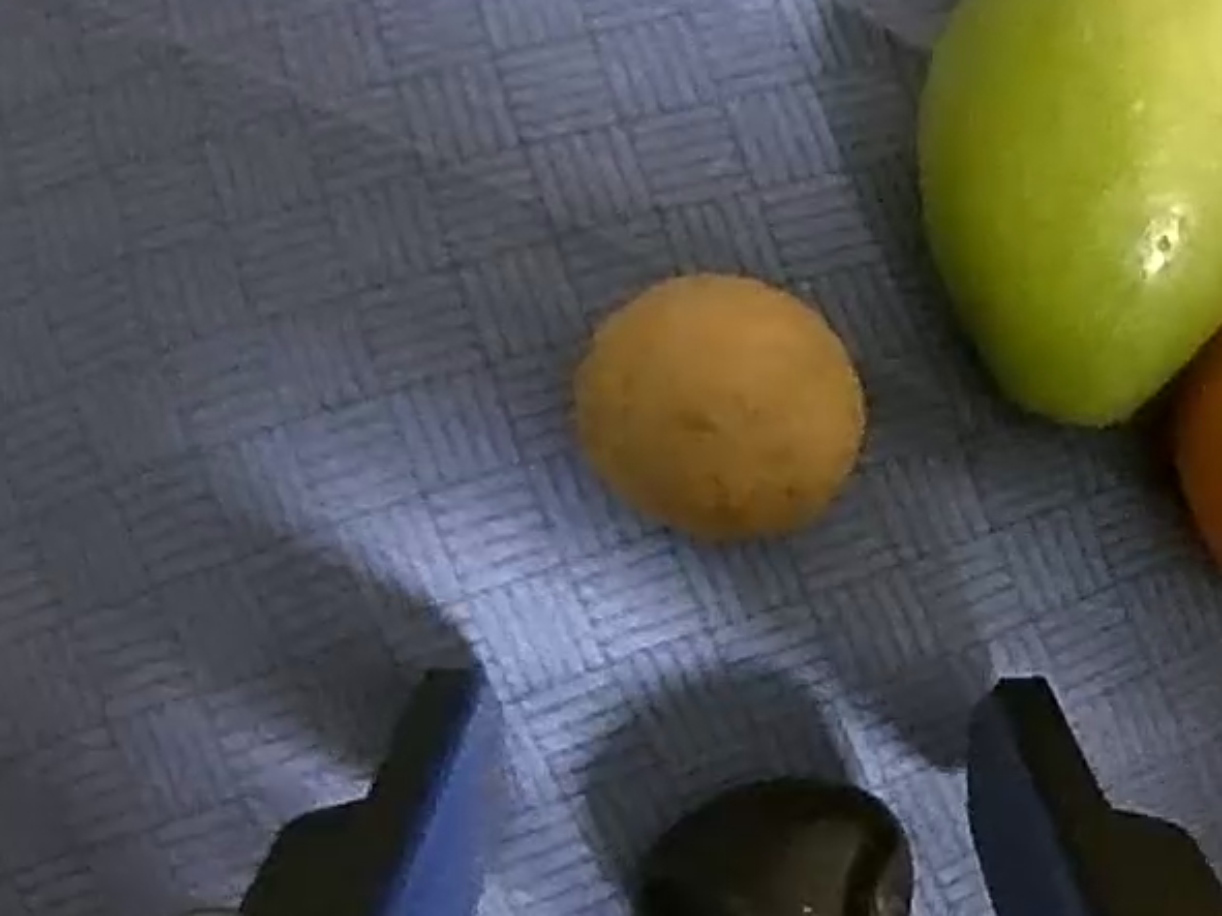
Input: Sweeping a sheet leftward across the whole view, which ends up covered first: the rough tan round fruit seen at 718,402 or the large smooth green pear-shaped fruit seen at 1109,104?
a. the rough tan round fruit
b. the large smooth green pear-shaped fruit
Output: b.
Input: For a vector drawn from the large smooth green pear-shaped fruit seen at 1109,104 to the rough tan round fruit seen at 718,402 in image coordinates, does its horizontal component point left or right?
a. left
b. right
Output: a.
